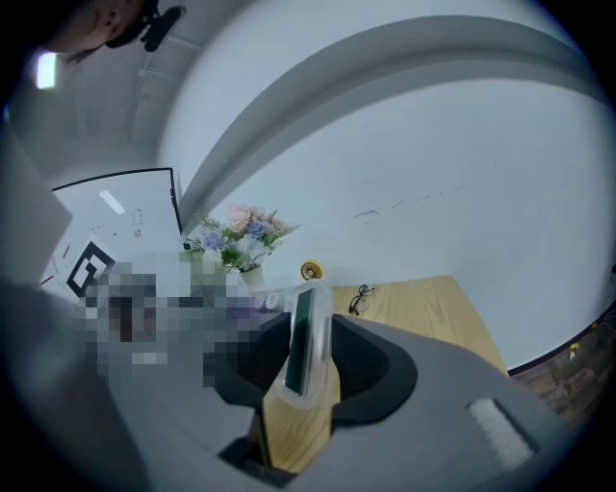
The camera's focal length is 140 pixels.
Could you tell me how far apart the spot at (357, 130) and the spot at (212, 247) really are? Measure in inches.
20.1
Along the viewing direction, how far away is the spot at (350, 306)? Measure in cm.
37.7
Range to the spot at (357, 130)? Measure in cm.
38.1
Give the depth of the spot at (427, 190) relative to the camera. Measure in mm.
333
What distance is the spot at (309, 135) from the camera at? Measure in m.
0.457
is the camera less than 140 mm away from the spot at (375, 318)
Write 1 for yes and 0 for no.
0
